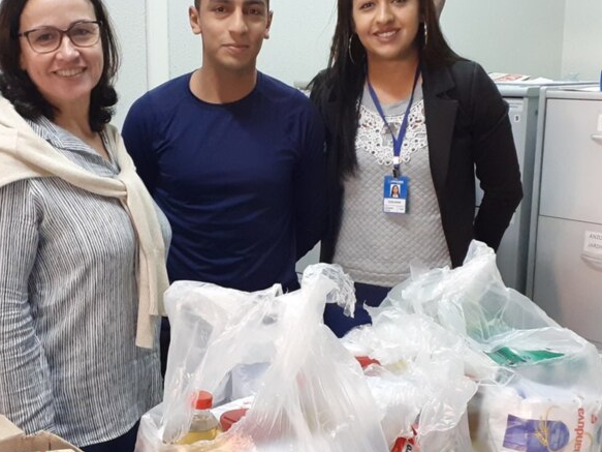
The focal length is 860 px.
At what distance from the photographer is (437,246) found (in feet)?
7.23

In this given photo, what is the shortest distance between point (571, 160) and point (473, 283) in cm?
164

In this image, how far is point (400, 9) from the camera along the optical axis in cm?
211

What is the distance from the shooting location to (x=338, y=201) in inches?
88.6

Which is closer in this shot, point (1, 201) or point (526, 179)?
point (1, 201)

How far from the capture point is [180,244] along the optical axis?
2.14 meters

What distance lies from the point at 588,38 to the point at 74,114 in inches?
139

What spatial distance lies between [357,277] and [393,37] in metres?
0.60

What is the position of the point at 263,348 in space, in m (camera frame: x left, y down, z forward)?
(0.04, 0.14, 1.00)

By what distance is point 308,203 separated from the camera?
87.1 inches

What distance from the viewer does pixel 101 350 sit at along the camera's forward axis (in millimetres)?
1504

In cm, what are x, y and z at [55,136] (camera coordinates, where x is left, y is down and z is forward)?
(44, -16, 152)

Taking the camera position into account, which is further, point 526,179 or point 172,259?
point 526,179

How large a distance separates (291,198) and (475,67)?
0.56m

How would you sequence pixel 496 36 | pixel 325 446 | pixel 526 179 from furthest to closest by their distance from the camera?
pixel 496 36 → pixel 526 179 → pixel 325 446

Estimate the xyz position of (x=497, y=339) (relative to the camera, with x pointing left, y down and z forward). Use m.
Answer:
(-0.28, 0.16, 1.23)

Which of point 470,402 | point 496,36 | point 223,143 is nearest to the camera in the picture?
point 470,402

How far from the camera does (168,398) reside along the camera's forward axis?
0.98 meters

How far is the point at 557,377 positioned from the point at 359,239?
1.13 metres

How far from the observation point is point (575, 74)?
4522mm

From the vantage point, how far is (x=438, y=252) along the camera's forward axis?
7.25 ft

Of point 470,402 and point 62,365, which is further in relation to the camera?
point 62,365

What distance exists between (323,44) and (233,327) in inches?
105
